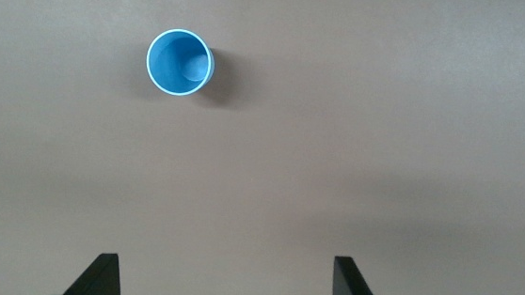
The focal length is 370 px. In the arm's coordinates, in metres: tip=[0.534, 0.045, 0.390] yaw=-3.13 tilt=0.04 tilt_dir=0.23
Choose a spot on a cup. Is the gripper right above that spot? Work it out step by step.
Cup: at (181, 63)
Where the gripper would land: (255, 138)
Gap right in the image ~ -0.108 m
Gap up in the image ~ 0.113 m
Image right, in the arm's axes = (cos(yaw), sin(yaw)) = (cos(-3.13), sin(-3.13)) = (-1.000, -0.012)
Image up, in the arm's axes = (-sin(yaw), cos(yaw)) = (0.012, -1.000)
Move = gap right * image right + gap up * image up = -0.108 * (-1.000, -0.012) + 0.113 * (0.012, -1.000) = (0.109, -0.112) m
New position = tip + move = (0.534, 0.045) + (0.109, -0.112) = (0.643, -0.067) m
Distance to move = sqrt(0.109**2 + (-0.112)**2) = 0.156 m
Lined up (within 0.02 m)? 0.156 >= 0.02, so no
